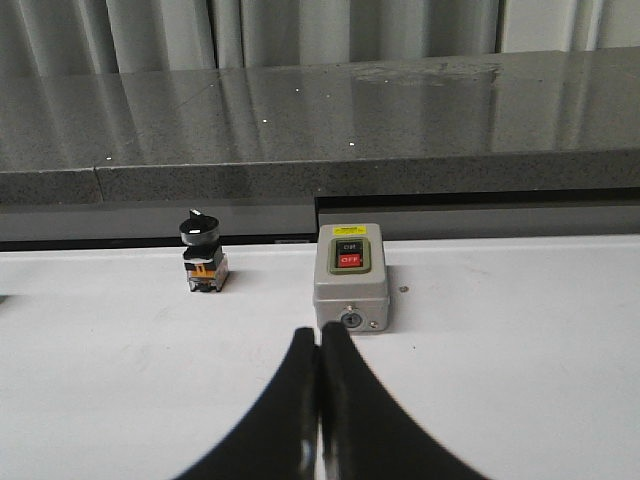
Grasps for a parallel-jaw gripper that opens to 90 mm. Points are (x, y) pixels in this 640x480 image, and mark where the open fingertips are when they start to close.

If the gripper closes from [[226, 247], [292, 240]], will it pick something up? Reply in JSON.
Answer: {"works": false, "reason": "misses"}

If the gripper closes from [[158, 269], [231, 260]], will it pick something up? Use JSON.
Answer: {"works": false, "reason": "misses"}

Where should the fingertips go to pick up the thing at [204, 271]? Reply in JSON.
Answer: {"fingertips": [[168, 249], [235, 239]]}

